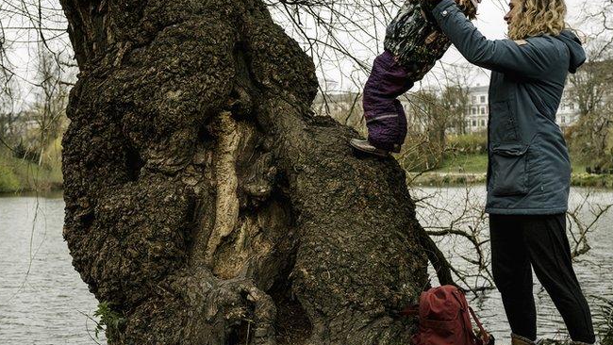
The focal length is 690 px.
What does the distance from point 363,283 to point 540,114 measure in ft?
3.68

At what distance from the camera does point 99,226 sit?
3.68m

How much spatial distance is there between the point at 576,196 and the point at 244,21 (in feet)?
68.6

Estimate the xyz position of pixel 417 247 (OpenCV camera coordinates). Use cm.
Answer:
(56, 38, 349)

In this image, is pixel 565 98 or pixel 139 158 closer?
pixel 139 158

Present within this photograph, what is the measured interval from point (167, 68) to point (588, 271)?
11.2m

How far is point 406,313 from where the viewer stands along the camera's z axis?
10.4 feet

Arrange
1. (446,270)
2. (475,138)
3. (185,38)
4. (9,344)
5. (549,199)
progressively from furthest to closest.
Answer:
(475,138)
(9,344)
(446,270)
(185,38)
(549,199)

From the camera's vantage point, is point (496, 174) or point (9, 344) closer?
point (496, 174)

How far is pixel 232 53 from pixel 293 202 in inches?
35.7

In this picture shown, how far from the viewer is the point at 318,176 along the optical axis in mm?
3484

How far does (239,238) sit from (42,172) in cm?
274

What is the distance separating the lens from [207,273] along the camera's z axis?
3480 mm

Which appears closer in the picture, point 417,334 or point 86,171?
point 417,334

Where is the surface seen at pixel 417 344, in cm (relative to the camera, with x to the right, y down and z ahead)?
(49, 76, 306)

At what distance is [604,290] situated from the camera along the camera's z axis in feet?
36.1

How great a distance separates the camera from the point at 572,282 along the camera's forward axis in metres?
3.17

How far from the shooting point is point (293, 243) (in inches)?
143

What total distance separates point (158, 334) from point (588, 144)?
28.3m

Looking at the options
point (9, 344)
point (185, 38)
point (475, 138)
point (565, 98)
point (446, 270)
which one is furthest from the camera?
point (565, 98)

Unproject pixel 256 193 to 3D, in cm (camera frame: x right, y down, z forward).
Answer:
(-26, 11, 363)

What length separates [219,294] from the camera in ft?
10.9

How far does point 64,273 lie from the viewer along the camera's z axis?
46.9ft
